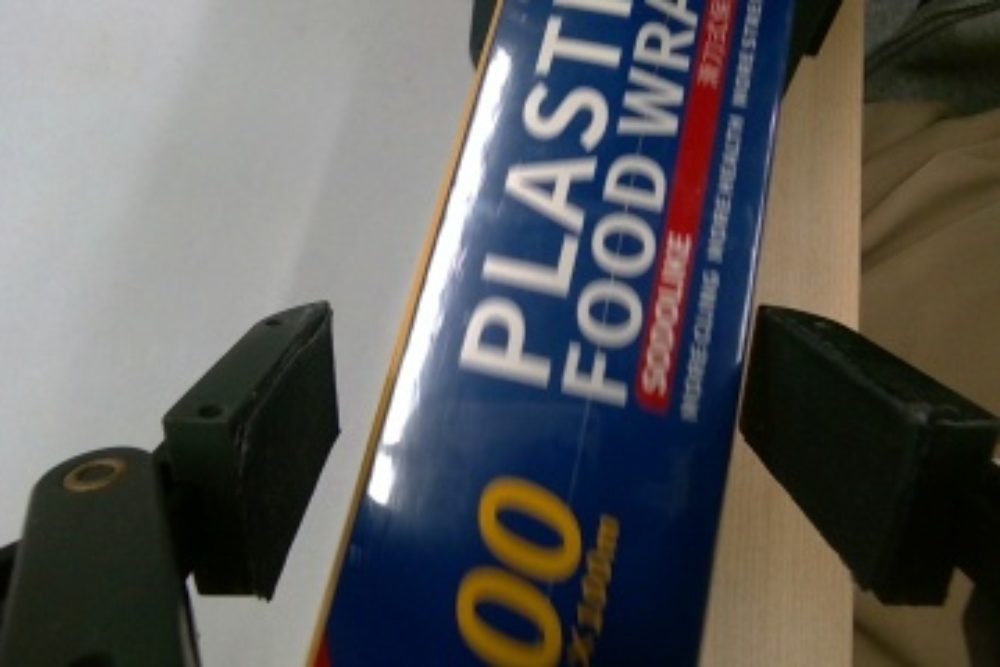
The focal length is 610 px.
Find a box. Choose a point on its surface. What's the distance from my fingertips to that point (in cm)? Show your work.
Where the fingertips would meet: at (534, 344), depth ≈ 11.2 cm
Box: at (526, 554), depth ≈ 8.8 cm
Ahead = object depth - fingertip depth = 8.8 - 11.2 = -2.4 cm
Right of the fingertips ≈ -0.3 cm
Down from the fingertips ≈ 3.0 cm
Straight-line distance = sqrt(ahead^2 + right^2 + down^2) = sqrt((-2.4)^2 + (-0.3)^2 + 3.0^2) = 3.9 cm
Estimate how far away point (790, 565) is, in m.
0.19
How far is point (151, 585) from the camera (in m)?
0.05
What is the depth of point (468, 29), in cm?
22.2
